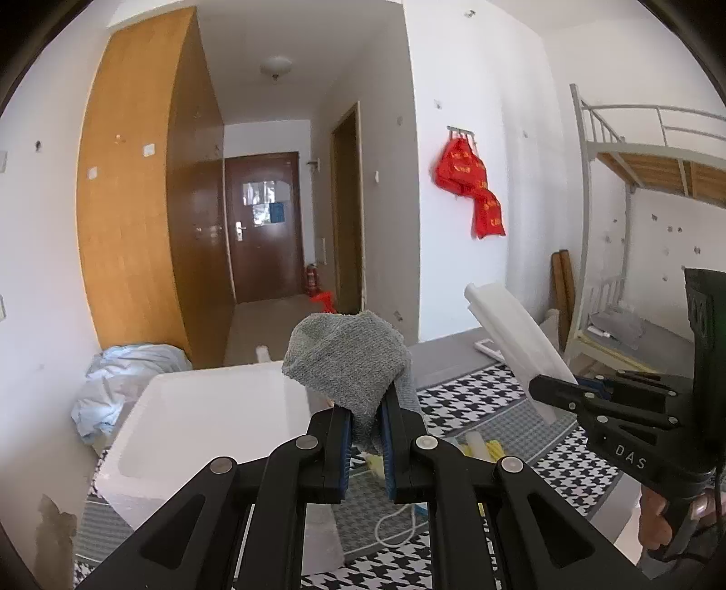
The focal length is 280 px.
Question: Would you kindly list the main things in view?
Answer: In view are black grippers, a grey cloth, a white box, a white object, a tall wooden cabinet, a brown door, red bags on hooks, a metal bunk bed and a fire extinguisher.

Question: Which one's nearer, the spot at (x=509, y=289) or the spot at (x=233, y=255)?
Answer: The spot at (x=509, y=289).

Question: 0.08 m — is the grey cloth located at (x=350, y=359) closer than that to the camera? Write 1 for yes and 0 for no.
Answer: 0

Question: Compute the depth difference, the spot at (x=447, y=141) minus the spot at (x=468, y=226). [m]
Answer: -0.21 m.

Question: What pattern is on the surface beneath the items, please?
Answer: Black and white houndstooth with grey sections

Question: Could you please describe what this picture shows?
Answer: A black gripper holds a grey cloth beside a white box, while another black gripper labelled DAS, with a hand at its grip, holds a white object in a room with a bunk bed and a tall wooden cabinet.

